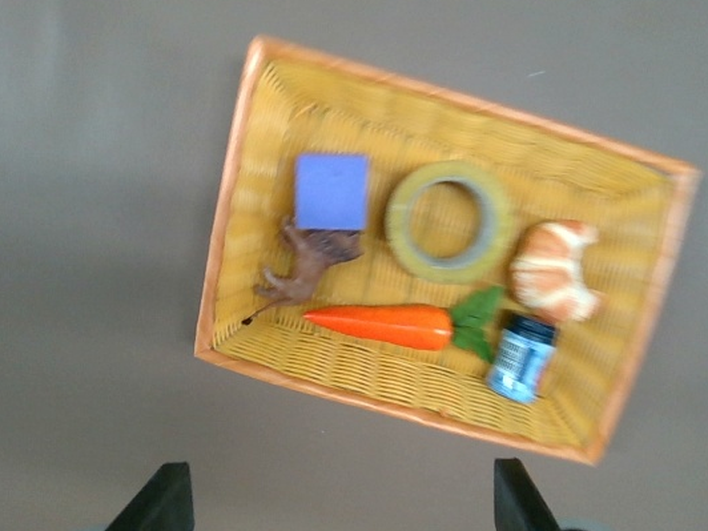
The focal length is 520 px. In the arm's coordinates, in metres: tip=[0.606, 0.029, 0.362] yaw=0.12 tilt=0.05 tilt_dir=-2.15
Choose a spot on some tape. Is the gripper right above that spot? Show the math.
Tape: pixel (465, 268)
Going straight down, the gripper lands at: (375, 285)
Offset right in the picture ≈ 0.087 m
Offset up in the picture ≈ 0.018 m
Picture right, in the arm's axes = (cos(yaw), sin(yaw)) = (cos(0.12), sin(0.12)) = (0.993, 0.120)
Picture up, in the arm's axes = (-sin(yaw), cos(yaw)) = (-0.120, 0.993)
Move = offset right × picture right + offset up × picture up = 0.087 × (0.993, 0.120) + 0.018 × (-0.120, 0.993) = (0.084, 0.028) m
Target = tip + move = (0.606, 0.029) + (0.084, 0.028) = (0.690, 0.057) m
Length of the move = √(0.084² + 0.028²) = 0.089 m
Lined up (within 0.02 m)? 0.089 ≥ 0.02, so no
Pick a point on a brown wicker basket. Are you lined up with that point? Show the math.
Brown wicker basket: pixel (305, 99)
Going straight down, the gripper lands at: (375, 285)
Offset right in the picture ≈ -0.060 m
Offset up in the picture ≈ 0.176 m
Picture right, in the arm's axes = (cos(yaw), sin(yaw)) = (cos(0.12), sin(0.12)) = (0.993, 0.120)
Picture up, in the arm's axes = (-sin(yaw), cos(yaw)) = (-0.120, 0.993)
Move = offset right × picture right + offset up × picture up = -0.060 × (0.993, 0.120) + 0.176 × (-0.120, 0.993) = (-0.081, 0.168) m
Target = tip + move = (0.606, 0.029) + (-0.081, 0.168) = (0.525, 0.197) m
Length of the move = √((-0.081)² + 0.168²) = 0.187 m
Lined up (within 0.02 m)? 0.187 ≥ 0.02, so no
